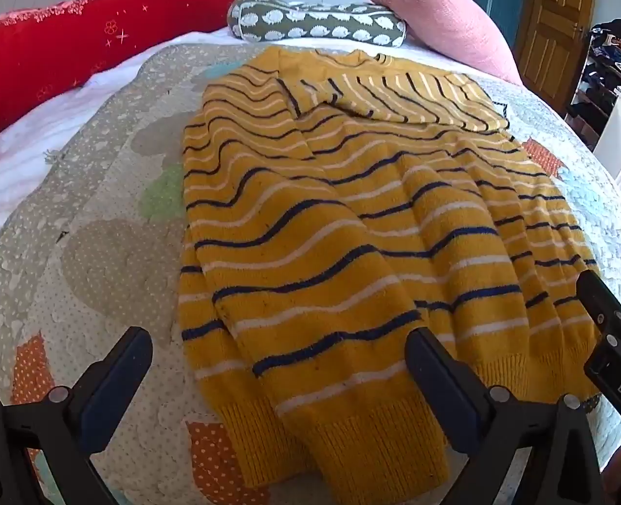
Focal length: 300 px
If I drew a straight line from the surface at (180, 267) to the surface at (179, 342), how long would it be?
roughly 2.1 in

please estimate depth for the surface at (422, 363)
roughly 3.7 in

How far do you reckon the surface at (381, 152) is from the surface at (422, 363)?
roughly 7.2 in

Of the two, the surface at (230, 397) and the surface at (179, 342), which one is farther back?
the surface at (179, 342)

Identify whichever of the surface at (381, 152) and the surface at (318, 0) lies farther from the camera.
the surface at (318, 0)

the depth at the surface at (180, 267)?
roughly 7.0 in

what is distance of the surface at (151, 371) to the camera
roughly 5.2 in

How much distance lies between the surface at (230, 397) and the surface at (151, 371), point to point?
roughly 1.9 in

